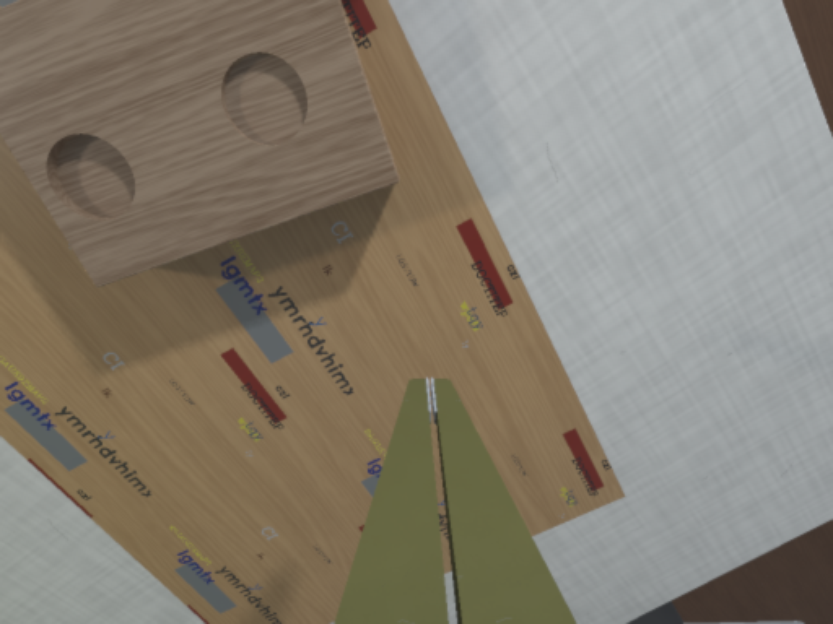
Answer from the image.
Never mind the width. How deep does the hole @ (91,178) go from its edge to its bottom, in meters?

0.006

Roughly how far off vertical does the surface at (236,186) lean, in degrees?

90

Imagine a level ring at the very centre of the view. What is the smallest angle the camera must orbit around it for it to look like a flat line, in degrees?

69

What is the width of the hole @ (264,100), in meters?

0.033

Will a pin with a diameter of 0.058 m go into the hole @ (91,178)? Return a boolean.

false

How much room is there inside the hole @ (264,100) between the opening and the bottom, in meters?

0.004

